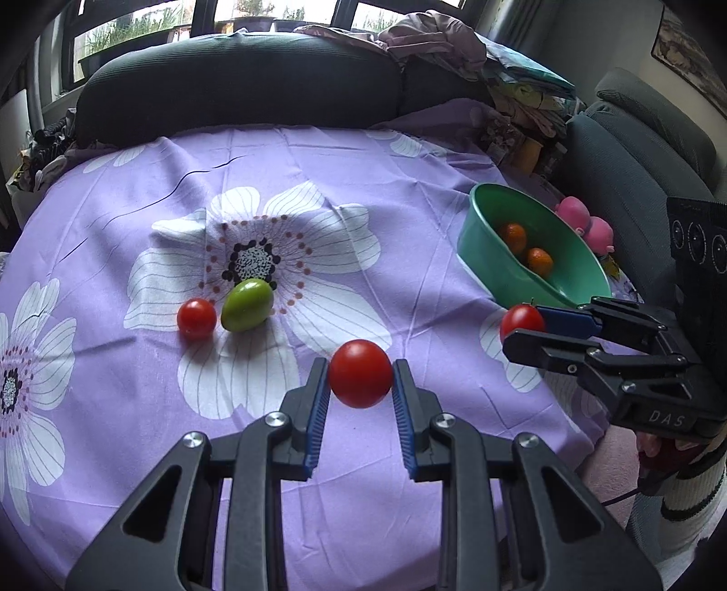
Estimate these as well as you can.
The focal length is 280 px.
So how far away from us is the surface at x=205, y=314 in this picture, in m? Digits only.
0.173
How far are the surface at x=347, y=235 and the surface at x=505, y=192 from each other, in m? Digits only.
0.220
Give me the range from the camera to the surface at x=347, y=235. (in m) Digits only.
0.250
